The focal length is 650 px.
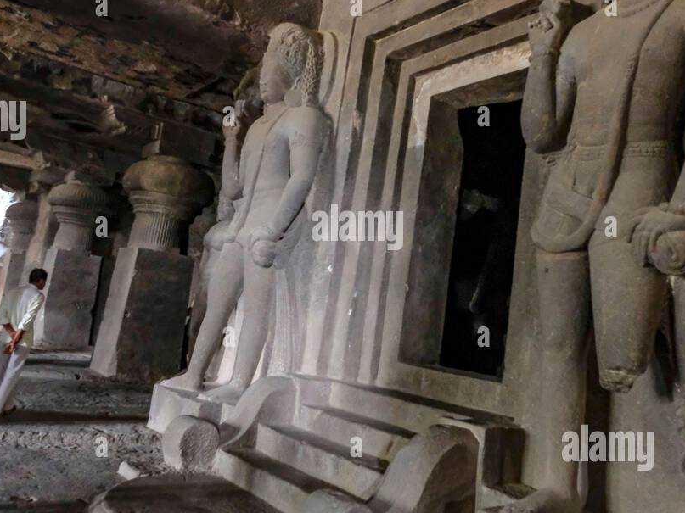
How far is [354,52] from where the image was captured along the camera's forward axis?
14.5 feet

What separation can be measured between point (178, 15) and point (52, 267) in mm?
5753

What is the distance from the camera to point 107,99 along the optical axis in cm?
710

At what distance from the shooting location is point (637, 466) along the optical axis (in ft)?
7.61

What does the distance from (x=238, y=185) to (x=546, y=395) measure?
9.59 feet

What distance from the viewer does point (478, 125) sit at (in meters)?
4.93

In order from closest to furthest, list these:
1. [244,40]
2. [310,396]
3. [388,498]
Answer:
[388,498] < [310,396] < [244,40]

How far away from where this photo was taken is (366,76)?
433 cm

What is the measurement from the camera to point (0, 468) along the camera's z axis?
3509mm

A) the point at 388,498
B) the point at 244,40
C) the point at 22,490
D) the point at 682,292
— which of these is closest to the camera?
the point at 682,292

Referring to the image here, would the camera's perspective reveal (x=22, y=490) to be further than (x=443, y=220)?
No

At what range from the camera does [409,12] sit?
4.04 metres

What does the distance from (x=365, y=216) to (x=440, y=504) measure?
2.01m

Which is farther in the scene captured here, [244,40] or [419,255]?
[244,40]

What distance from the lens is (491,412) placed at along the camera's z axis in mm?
2975

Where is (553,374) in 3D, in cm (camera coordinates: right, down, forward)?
(80, 44, 243)

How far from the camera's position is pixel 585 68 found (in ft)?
8.17

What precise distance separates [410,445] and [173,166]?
545 centimetres

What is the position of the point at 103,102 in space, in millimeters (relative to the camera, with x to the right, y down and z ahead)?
(-2602, -1679, 7197)

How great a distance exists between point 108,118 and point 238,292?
415cm

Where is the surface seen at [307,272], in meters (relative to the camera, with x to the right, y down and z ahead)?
(-0.22, 0.11, 4.21)

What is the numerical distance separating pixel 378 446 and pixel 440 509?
1.93ft

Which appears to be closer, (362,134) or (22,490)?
(22,490)
